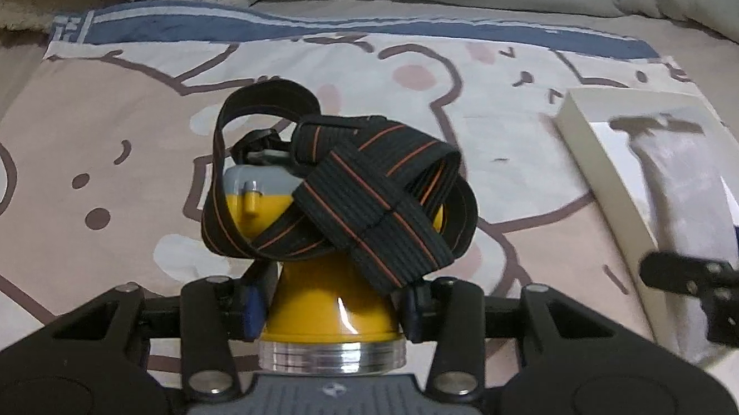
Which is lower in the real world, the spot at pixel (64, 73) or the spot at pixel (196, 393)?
The spot at pixel (64, 73)
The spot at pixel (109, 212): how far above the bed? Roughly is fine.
0 cm
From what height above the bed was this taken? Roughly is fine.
29 cm
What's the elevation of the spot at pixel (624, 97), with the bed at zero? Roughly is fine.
4 cm
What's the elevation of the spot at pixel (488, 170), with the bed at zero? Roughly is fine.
0 cm
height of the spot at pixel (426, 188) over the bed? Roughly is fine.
20 cm
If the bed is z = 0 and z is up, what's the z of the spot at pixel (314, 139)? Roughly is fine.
20 cm
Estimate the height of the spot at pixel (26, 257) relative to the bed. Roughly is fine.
2 cm
